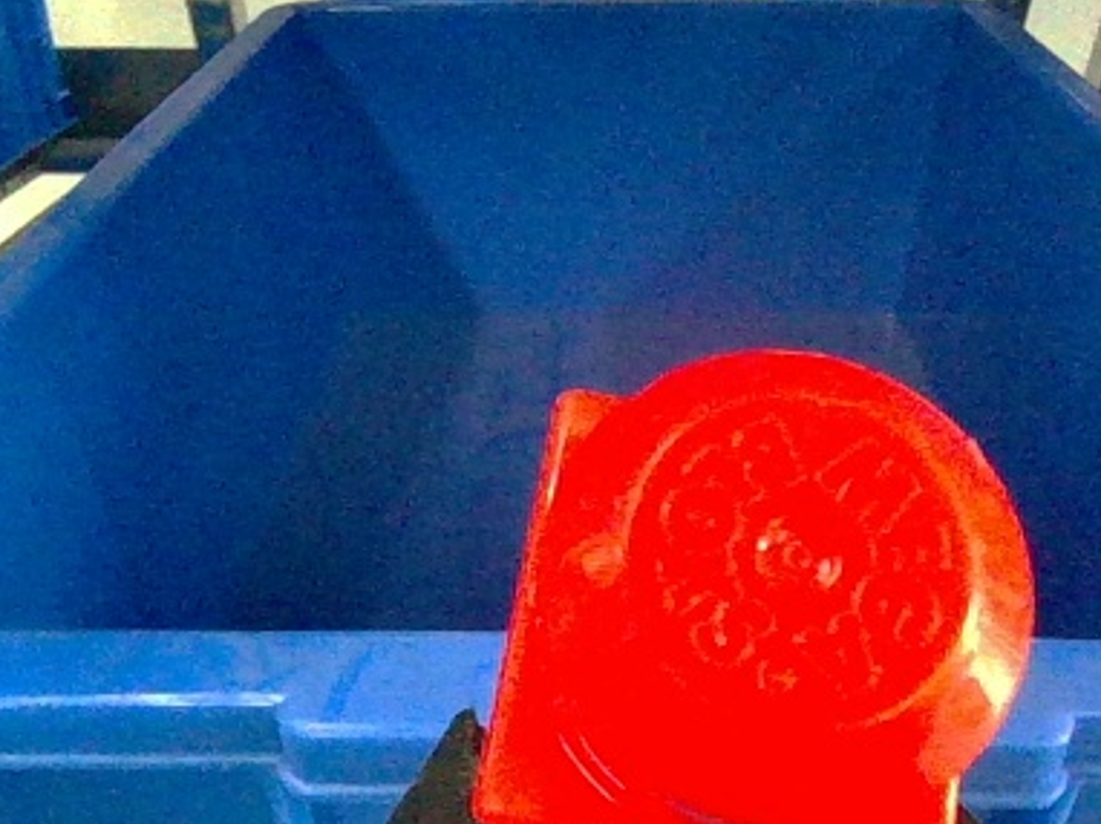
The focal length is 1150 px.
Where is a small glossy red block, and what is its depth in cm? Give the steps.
Position in the image: (773, 620)
Edges: (522, 564), (1025, 668)
Span in pixels = √((1025 − 522)² + (668 − 564)²) = 514 px
True span ≈ 3.2 cm
Depth = focal length × true span / span in pixels = 1150 × 3.2 / 514 = 7.2 cm
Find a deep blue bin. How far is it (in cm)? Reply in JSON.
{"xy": [185, 721], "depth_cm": 17.9}
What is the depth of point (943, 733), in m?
0.06
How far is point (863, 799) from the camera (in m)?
0.06
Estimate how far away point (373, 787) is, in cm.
17.8
